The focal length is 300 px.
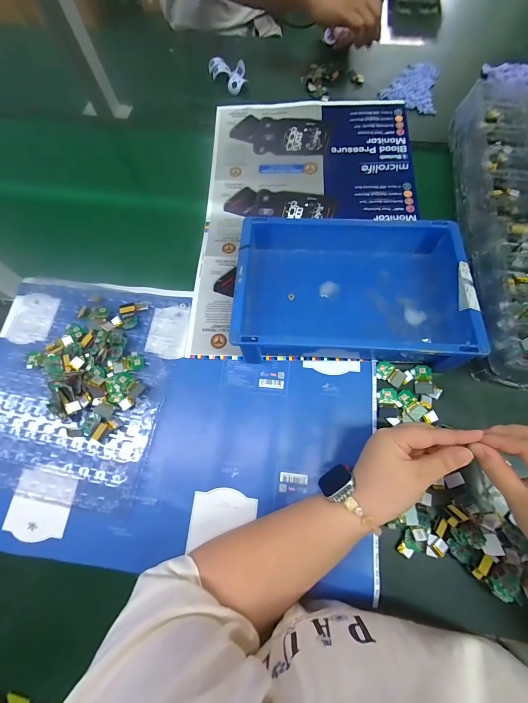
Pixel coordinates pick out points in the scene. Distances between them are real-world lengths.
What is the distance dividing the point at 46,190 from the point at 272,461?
804mm

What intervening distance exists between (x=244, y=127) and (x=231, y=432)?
598mm

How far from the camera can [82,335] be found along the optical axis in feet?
1.388

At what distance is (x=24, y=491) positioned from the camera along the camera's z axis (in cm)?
37.4

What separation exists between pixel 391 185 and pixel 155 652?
2.241 feet

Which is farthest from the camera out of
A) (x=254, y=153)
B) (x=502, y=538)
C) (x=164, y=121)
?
(x=164, y=121)

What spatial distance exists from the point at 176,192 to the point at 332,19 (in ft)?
1.645

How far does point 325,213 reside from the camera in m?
0.530

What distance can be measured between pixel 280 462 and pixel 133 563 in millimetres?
204

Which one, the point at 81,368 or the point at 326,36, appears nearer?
the point at 81,368

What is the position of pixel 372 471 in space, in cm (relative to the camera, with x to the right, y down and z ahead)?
(10.6, 11.7, 29.0)

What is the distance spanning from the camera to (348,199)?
1.770ft

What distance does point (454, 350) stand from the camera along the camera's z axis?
13.80 inches

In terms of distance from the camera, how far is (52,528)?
1.187 feet

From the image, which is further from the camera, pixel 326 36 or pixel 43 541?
pixel 326 36

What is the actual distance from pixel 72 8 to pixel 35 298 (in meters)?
0.508

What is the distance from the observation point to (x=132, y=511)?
36.1 cm

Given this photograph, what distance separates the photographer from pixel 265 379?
1.348 feet

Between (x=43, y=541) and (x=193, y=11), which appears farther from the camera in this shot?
(x=193, y=11)

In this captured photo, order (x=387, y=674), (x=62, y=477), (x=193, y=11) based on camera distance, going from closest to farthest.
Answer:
(x=387, y=674) → (x=62, y=477) → (x=193, y=11)

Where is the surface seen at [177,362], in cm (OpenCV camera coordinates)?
(-12.3, 1.6, 42.1)

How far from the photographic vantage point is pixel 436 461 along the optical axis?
28.0cm

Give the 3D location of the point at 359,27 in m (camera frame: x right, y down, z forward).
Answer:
(0.179, -0.609, 0.559)
